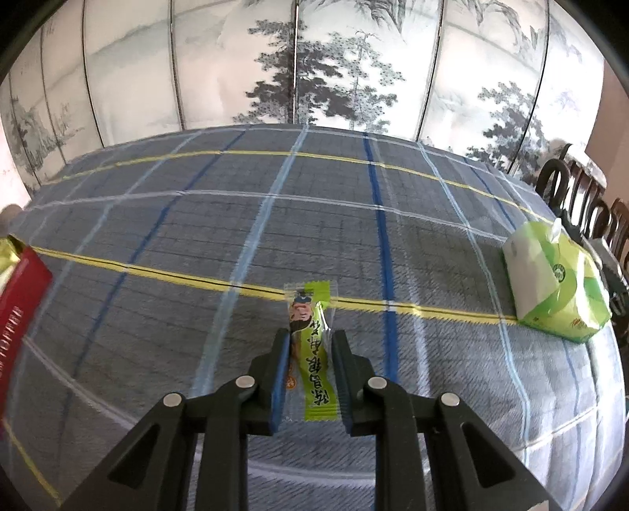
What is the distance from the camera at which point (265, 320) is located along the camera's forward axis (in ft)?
0.473

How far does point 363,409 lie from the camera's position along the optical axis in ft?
0.222

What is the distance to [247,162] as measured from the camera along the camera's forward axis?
0.276m

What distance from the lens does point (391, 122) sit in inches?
29.60

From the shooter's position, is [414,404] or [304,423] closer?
[414,404]

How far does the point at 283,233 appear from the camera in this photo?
7.60 inches

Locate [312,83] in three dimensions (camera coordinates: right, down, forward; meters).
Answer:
(0.010, -0.641, 0.639)

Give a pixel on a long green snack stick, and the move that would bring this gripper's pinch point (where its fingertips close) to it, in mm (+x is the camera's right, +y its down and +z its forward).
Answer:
(313, 350), offset (0, 0, -21)

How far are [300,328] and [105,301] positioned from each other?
0.161 metres

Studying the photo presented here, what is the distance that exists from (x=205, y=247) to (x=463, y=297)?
20.8cm

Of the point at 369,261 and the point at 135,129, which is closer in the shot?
the point at 369,261

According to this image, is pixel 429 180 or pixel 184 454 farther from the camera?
pixel 429 180

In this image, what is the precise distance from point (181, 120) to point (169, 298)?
1.010 metres

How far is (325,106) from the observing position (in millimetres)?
708

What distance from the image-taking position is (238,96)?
2.261ft

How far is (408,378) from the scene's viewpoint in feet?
0.400

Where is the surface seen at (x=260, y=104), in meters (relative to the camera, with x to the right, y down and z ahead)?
(-0.179, -0.609, 0.711)

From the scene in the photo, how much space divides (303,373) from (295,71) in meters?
0.876
